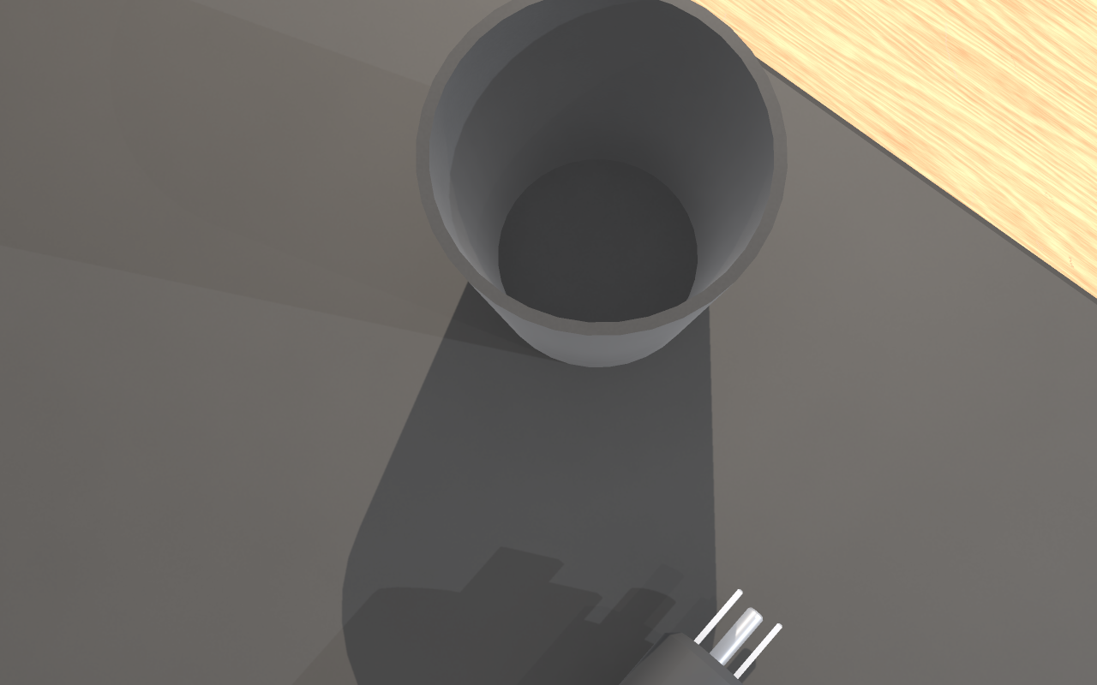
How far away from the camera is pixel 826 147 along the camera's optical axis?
65.4cm

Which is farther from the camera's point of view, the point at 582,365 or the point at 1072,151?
the point at 1072,151

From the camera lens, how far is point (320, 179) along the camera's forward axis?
0.654 metres

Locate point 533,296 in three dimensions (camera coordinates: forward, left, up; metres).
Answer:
(0.643, 0.004, 0.012)

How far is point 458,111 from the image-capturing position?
572 millimetres

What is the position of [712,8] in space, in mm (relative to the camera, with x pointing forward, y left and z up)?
(1420, -95, 193)

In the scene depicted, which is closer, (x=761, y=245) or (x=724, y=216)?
(x=761, y=245)

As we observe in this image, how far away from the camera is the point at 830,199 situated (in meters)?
0.651

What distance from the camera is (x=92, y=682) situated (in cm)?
62.8

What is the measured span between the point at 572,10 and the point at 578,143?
0.076m

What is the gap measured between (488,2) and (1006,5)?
81.1cm

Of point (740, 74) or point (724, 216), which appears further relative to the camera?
point (724, 216)

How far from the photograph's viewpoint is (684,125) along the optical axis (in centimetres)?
61.0

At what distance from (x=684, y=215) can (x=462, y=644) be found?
126mm

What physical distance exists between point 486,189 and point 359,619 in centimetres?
11.5

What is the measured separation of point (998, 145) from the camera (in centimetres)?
140.1

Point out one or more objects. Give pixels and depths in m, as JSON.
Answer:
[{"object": "cup", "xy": [601, 169], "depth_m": 0.650}]

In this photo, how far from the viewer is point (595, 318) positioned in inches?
25.25
